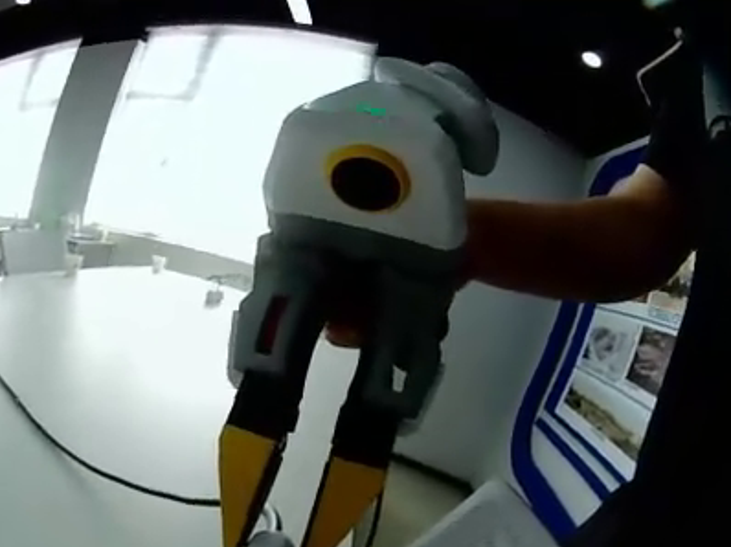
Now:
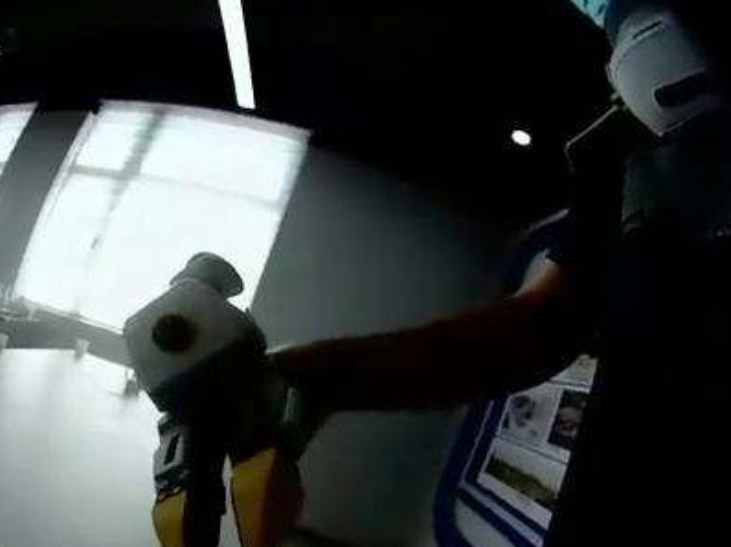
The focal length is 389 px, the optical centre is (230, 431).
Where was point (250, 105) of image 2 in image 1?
[307, 21]
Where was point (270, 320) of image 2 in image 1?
hidden
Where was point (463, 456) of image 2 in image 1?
[544, 383]
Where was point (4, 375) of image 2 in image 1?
[81, 292]
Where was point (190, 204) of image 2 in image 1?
[258, 120]
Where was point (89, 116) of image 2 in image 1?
[139, 44]
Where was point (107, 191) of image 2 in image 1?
[169, 113]
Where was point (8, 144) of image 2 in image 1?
[58, 81]
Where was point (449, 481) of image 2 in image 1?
[528, 408]
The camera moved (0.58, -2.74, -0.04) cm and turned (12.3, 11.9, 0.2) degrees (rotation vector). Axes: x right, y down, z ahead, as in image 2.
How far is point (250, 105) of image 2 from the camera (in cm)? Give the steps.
Match in image 1: (307, 21)
Lens distortion: too large to triangulate
Depth ≈ 205.1 cm
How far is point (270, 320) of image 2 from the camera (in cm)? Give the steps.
Match in image 1: hidden, so can't triangulate
Depth ≈ 231.4 cm
